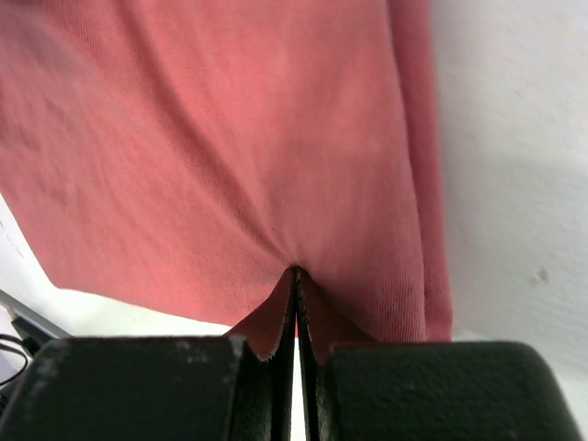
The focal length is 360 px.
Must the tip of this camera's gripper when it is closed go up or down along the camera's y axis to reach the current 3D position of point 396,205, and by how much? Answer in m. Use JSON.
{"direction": "up", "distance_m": 0.024}

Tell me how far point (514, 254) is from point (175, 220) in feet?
0.412

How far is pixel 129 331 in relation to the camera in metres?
0.285

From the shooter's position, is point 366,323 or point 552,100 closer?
point 552,100

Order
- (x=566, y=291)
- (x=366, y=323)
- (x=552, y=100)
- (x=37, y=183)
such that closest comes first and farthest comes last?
(x=552, y=100), (x=566, y=291), (x=366, y=323), (x=37, y=183)

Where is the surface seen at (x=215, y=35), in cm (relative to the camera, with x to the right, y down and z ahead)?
(-2.6, -5.8, 10.9)

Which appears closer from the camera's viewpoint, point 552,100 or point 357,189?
point 552,100

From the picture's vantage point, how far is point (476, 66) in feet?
0.270

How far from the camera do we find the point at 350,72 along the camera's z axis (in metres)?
0.094

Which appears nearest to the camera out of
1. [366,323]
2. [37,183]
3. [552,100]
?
[552,100]

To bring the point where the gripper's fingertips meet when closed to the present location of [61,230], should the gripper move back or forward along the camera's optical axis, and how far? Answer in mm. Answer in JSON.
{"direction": "forward", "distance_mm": 52}

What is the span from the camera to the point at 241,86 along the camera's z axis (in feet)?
0.371

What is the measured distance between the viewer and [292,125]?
0.110 meters

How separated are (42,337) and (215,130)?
0.413m

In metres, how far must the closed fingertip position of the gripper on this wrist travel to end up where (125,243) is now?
0.091

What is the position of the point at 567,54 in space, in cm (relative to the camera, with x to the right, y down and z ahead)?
(5.5, -3.6, 7.4)

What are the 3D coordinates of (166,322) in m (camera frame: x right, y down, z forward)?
(-0.089, 0.063, 0.237)

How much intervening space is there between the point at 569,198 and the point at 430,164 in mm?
34

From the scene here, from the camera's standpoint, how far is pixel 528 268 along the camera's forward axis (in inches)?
4.03

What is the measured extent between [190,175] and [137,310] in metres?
0.157

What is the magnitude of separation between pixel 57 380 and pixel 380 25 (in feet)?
0.298

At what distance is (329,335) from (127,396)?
0.056m

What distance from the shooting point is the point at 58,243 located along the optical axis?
209 mm

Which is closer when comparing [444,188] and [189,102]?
[444,188]

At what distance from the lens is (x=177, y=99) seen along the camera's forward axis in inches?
5.04

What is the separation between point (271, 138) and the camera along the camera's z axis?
0.116 meters

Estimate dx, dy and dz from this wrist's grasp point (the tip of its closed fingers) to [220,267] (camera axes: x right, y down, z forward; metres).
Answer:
(-0.032, -0.001, 0.002)
